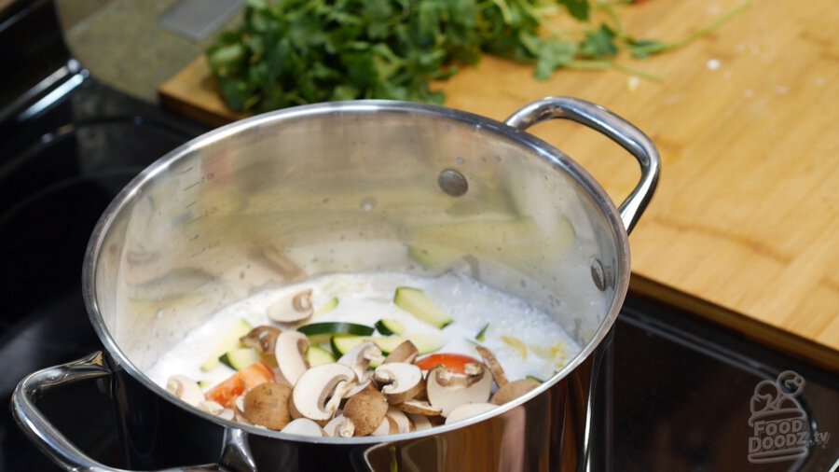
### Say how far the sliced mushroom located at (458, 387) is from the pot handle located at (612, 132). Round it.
I'd say 0.14 meters.

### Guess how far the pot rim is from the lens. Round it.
I'd estimate 0.81 meters.

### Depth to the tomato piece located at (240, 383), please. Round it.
Looks like 0.81 meters.

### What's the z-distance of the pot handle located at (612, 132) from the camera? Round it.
Maybe 0.78 meters.

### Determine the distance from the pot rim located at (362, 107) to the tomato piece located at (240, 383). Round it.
Around 0.14 meters, point to point.

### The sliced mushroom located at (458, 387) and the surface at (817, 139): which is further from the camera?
The surface at (817, 139) is farther.

